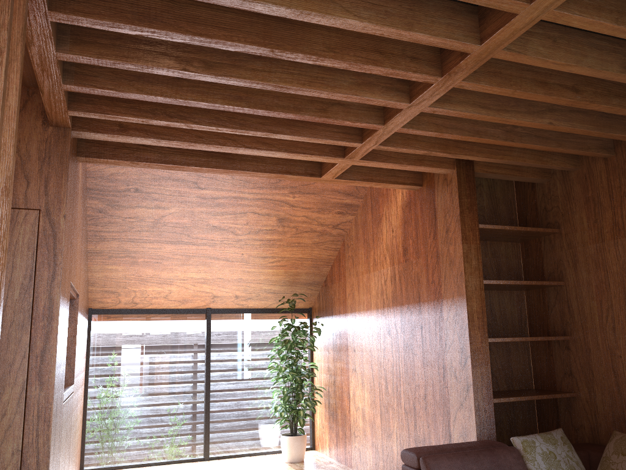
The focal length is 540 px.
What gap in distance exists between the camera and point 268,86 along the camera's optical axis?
243 cm

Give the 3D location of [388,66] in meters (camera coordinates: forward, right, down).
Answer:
(2.30, 0.28, -0.73)

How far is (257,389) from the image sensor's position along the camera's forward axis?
19.4ft

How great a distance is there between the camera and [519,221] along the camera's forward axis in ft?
14.1

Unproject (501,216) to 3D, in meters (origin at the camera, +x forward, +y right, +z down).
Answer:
(4.26, 1.41, -0.17)

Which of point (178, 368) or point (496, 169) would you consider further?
point (178, 368)

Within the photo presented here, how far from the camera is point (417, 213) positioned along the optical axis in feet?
13.6

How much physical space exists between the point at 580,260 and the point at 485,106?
60.2 inches

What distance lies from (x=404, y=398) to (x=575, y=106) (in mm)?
2493

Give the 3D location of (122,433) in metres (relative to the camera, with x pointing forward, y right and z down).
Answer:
(5.38, -1.98, 1.94)

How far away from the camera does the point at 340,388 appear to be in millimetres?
5395

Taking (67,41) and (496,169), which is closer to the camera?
(67,41)

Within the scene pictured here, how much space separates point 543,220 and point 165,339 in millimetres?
3862

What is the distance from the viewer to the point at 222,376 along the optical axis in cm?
582

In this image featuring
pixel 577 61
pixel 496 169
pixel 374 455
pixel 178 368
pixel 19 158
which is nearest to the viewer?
pixel 577 61

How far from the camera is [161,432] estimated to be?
550 cm

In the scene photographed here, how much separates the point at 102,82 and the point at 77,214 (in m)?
1.37

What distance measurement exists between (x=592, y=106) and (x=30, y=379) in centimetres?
305

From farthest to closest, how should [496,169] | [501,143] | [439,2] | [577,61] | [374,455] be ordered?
1. [374,455]
2. [496,169]
3. [501,143]
4. [577,61]
5. [439,2]

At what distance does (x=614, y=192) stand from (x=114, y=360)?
4.70m

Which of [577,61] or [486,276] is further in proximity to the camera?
[486,276]

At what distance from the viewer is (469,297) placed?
3521mm

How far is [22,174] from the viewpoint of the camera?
2713 mm
